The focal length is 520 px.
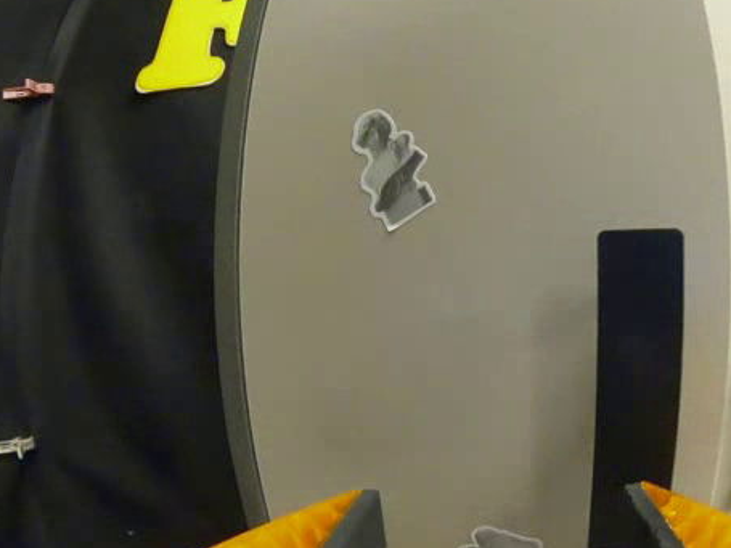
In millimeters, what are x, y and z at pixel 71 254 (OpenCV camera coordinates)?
(-549, -32, 833)

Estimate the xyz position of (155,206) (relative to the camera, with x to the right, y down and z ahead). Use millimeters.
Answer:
(-371, -124, 833)

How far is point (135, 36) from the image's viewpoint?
0.836m

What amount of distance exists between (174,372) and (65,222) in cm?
36.5

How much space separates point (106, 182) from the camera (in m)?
0.834

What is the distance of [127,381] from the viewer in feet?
2.747

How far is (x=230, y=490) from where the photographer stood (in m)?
0.837

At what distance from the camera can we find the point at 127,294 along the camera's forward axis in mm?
836

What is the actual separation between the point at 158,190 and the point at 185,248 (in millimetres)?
125

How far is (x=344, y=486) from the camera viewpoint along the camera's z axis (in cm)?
25.5

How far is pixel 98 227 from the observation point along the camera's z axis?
83.5 cm

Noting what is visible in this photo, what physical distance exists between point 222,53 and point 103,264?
46.1 centimetres

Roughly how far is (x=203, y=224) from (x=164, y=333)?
0.715 ft

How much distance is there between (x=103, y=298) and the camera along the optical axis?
0.836 metres

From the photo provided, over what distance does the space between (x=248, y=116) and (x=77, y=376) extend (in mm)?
787

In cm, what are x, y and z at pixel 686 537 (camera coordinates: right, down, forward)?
(7.5, 7.9, 9.5)

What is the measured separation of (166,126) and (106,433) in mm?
626

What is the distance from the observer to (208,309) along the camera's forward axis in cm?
83.2
